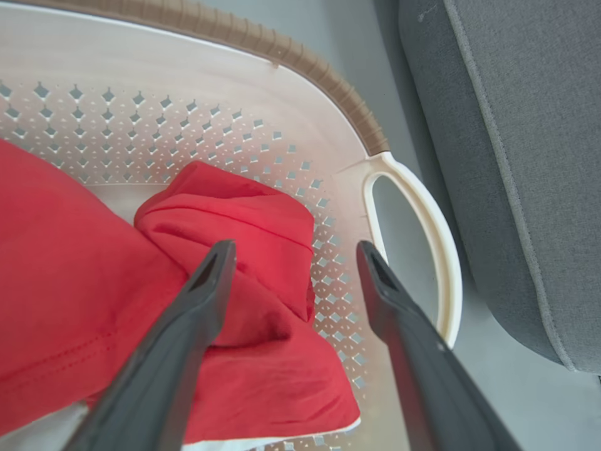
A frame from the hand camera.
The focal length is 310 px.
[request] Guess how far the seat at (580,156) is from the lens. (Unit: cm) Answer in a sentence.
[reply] The seat at (580,156) sits about 26.7 cm away.
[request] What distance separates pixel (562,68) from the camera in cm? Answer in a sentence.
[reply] It's 26.8 cm away.
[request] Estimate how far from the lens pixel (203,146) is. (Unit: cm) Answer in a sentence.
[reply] I'd estimate 19.5 cm.
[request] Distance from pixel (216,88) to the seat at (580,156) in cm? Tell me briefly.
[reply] About 31.5 cm apart.
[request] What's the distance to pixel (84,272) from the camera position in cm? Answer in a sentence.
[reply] It's about 9.9 cm away.
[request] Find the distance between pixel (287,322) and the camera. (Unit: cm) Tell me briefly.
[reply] Somewhere near 11.5 cm.
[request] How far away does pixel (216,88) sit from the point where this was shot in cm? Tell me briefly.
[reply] Close to 14.8 cm.
